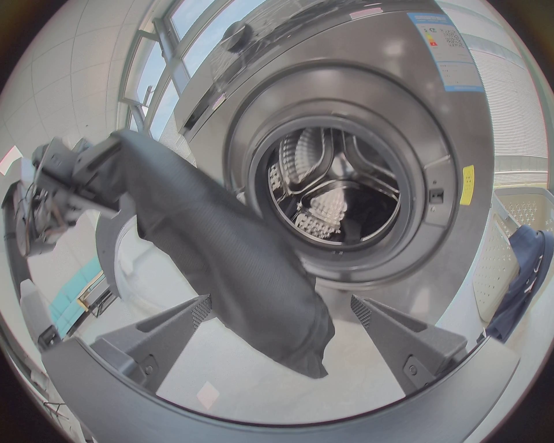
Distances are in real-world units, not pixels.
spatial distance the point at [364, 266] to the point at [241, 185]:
33 centimetres.
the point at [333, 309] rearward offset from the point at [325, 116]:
26 centimetres.
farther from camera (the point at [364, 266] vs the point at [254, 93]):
The point at [364, 266].
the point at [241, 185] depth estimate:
34 centimetres.
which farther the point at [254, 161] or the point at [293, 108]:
The point at [254, 161].
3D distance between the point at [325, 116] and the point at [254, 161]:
15 centimetres.
